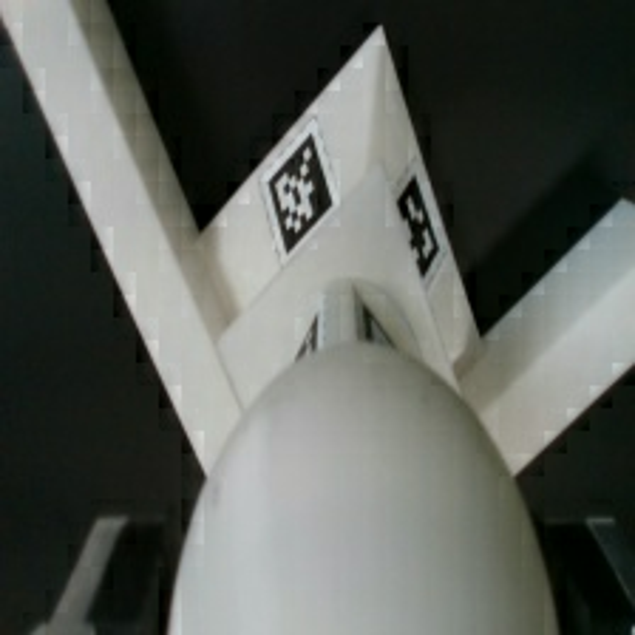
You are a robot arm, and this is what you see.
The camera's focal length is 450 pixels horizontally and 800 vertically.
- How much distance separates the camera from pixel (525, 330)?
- Estimated at 18.0 cm.
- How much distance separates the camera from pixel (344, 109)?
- Estimated at 16.7 cm.
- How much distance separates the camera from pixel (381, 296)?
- Estimated at 12.7 cm.
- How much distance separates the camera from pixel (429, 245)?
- Estimated at 17.5 cm.
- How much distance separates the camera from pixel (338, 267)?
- Estimated at 12.6 cm.
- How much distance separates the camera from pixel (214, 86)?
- Estimated at 17.8 cm.
